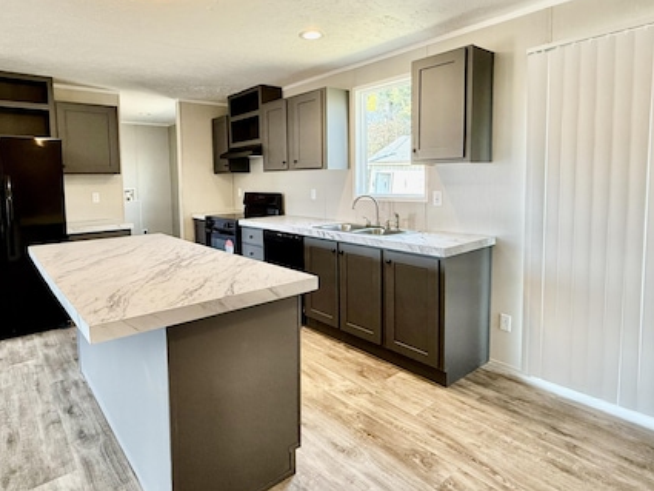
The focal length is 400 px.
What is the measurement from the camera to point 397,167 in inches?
138

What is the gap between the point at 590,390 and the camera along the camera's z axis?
2.57 meters

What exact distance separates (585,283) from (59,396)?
3234 mm

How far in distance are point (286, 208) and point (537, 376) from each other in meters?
2.91

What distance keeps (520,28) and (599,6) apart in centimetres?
41

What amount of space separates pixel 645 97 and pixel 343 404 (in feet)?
7.58

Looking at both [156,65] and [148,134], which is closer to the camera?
[156,65]

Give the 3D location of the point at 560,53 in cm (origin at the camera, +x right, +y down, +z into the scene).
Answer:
(136, -114, 240)

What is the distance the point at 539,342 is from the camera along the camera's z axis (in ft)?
9.00

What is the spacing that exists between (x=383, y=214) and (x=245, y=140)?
7.43 feet

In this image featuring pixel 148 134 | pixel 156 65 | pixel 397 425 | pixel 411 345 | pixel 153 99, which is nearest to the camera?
pixel 397 425

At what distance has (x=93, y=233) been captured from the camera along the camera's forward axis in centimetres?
371

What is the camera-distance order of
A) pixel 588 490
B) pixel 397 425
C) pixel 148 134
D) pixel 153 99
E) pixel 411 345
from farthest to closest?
pixel 148 134 > pixel 153 99 > pixel 411 345 > pixel 397 425 > pixel 588 490

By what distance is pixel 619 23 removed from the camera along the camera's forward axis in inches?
86.4

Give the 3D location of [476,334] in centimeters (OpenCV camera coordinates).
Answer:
(100, 59, 292)

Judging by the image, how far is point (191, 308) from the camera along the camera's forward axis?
1288mm

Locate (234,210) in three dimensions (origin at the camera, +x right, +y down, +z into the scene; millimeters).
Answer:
(-1335, -527, 5600)

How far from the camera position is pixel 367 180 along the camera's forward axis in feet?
12.4

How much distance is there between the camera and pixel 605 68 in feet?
7.40

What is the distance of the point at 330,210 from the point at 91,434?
8.99 feet

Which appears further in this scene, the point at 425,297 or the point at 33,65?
the point at 33,65

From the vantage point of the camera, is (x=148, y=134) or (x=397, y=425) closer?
(x=397, y=425)

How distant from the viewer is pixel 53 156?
11.0ft
